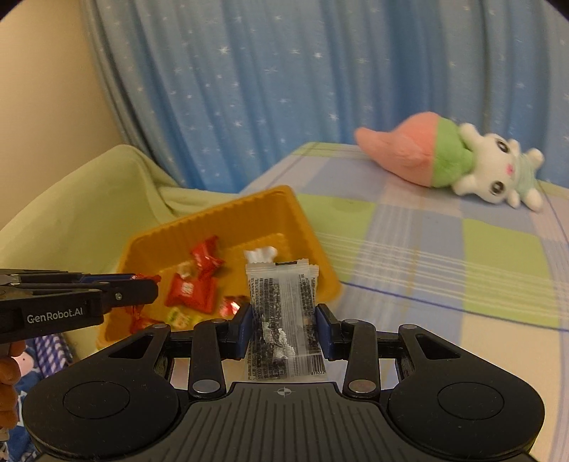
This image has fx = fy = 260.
Q: farther from camera: pixel (283, 336) or the checked tablecloth at pixel (445, 256)?
A: the checked tablecloth at pixel (445, 256)
Q: For this image, determine the depth of the tray at pixel (302, 220). Give it in mm.
A: 317 millimeters
Q: Say how far the checked tablecloth at pixel (445, 256) is from the tray at pixel (302, 220). Give it in mm.
A: 197 millimeters
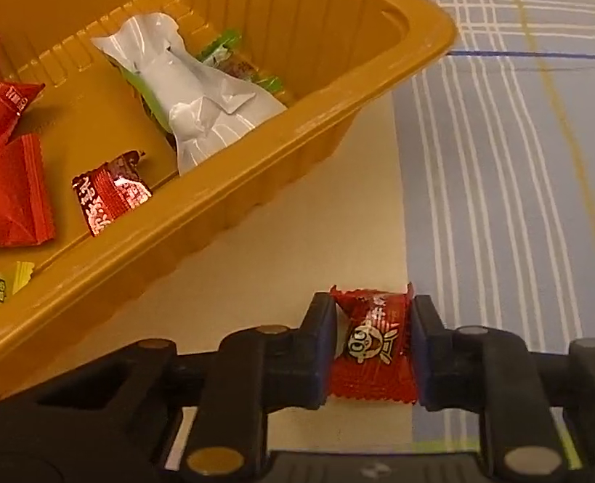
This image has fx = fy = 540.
Q: farther from camera: the ribbed orange plastic tray at pixel (273, 144) or the white pouch at pixel (200, 107)?
A: the white pouch
Q: For this image, determine the depth of the small red foil-wrapped candy at pixel (373, 354). Give it in mm.
A: 158 millimeters
Q: Say how far the ribbed orange plastic tray at pixel (273, 144) is from the white pouch at pixel (200, 107). Give it in mm.
A: 76 millimeters
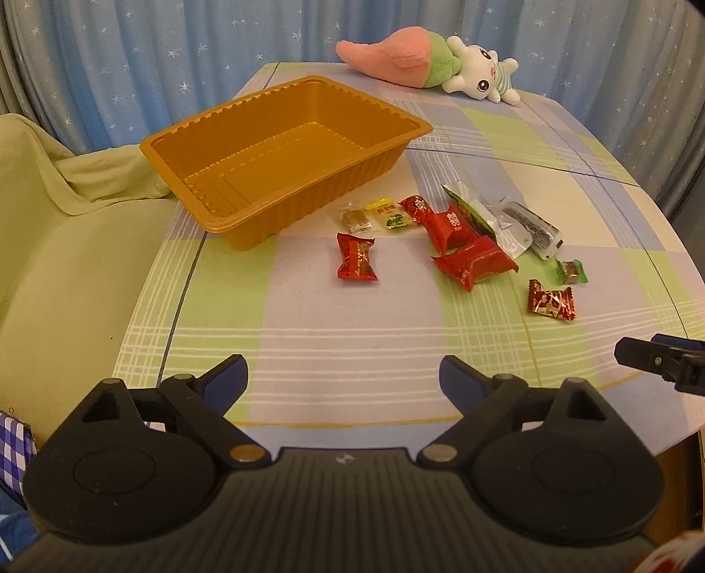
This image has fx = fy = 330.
Q: farther from camera: the brown candy at pixel (354, 220) or the orange tray at pixel (247, 220)?
A: the brown candy
Q: For this image, determine the depth of the yellow-green candy at pixel (388, 215). Give it in mm.
A: 314 millimeters
Q: Say how far the yellow-green candy at pixel (388, 215) is from the plaid tabletop at pixel (308, 308). Give it in mm.
A: 124 millimeters
